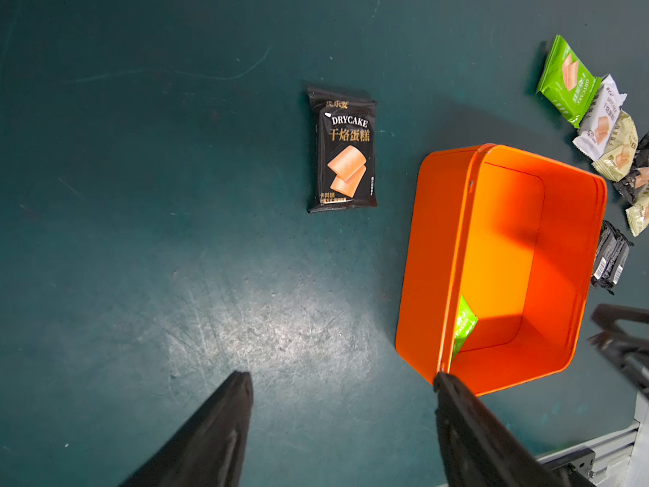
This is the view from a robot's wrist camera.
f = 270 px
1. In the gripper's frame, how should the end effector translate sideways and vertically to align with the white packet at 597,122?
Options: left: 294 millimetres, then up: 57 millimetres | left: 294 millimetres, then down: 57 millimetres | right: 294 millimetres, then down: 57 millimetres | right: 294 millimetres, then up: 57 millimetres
right: 294 millimetres, then up: 57 millimetres
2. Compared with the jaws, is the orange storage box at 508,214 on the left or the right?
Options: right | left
right
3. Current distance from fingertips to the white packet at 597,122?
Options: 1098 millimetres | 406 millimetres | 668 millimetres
406 millimetres
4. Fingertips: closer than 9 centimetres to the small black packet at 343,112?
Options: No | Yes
No
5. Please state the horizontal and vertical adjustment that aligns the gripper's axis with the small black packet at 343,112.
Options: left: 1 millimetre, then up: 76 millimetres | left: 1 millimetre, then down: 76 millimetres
left: 1 millimetre, then up: 76 millimetres
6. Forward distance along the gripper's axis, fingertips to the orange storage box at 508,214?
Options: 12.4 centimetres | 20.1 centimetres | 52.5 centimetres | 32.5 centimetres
20.1 centimetres
